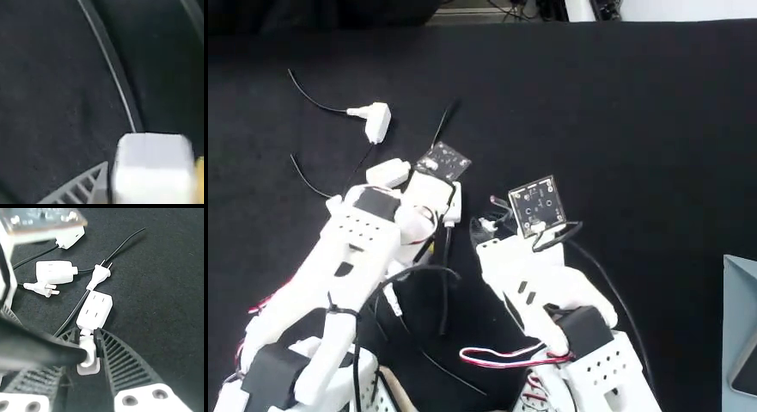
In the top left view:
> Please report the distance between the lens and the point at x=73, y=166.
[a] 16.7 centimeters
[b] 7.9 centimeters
a
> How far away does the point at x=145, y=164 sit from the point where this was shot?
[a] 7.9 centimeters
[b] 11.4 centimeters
b
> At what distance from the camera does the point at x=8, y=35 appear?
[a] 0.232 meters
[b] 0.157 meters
b
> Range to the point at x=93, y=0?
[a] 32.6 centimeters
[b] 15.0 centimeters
b
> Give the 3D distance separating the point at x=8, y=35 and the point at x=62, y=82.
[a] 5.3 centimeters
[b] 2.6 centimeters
b
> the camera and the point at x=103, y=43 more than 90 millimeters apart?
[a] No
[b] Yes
b
